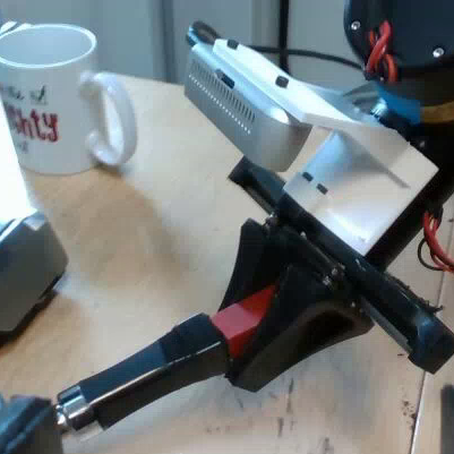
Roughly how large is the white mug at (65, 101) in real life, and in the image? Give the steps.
True size ≈ 11.9 cm
Edges: (44, 25), (85, 168)
Size in the image = √((85 − 44)² + (168 − 25)²) = 149 px
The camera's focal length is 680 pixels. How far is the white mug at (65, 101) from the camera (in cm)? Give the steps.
Depth = focal length × true size / size in the image = 680 × 11.9 / 149 = 54.3 cm
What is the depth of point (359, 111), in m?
0.290
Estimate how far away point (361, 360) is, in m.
0.420
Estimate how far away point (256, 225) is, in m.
0.341
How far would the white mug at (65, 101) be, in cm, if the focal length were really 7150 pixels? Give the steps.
Depth = focal length × true size / size in the image = 7150 × 11.9 / 149 = 571.0 cm
